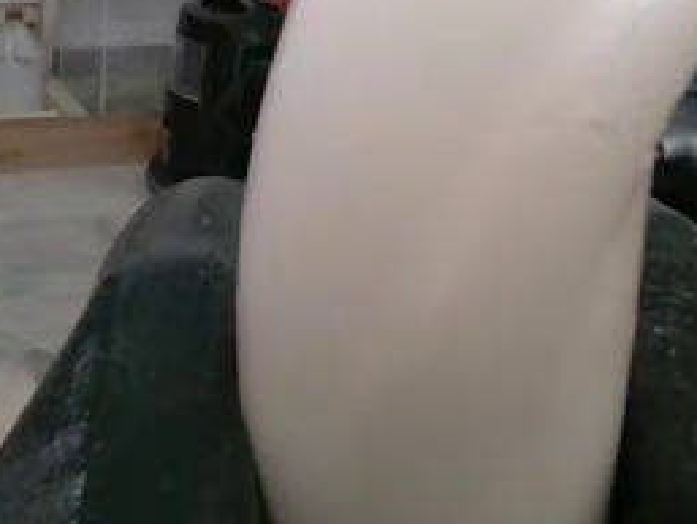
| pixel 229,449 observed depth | 2.5 inches |
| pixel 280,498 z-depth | 2.4 inches |
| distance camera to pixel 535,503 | 2.4 inches |
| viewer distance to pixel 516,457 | 2.3 inches |
